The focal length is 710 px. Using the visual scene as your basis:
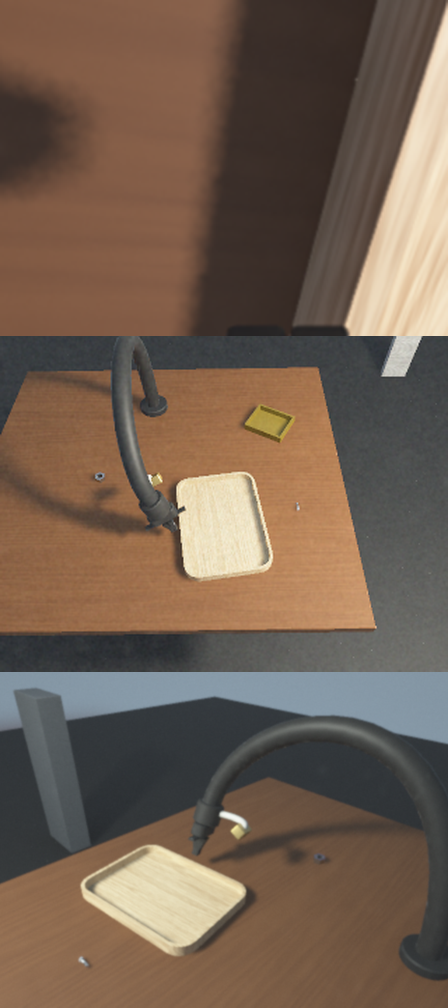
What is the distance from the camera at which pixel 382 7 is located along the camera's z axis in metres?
0.115

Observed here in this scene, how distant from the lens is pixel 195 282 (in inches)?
5.90

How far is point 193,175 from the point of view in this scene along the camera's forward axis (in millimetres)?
133

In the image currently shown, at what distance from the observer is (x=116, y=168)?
12.9cm

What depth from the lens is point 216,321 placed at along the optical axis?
159 millimetres

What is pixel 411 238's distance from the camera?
0.488 feet

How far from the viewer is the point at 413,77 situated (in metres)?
0.103
